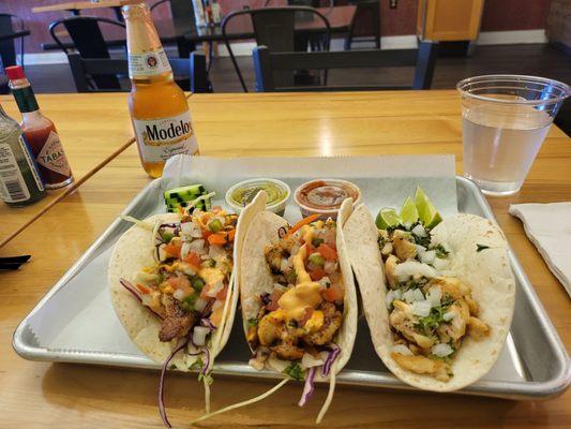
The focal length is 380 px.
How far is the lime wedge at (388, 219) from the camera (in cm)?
34.8
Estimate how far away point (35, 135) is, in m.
0.416
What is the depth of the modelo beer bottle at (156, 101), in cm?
40.7
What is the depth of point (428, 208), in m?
0.343
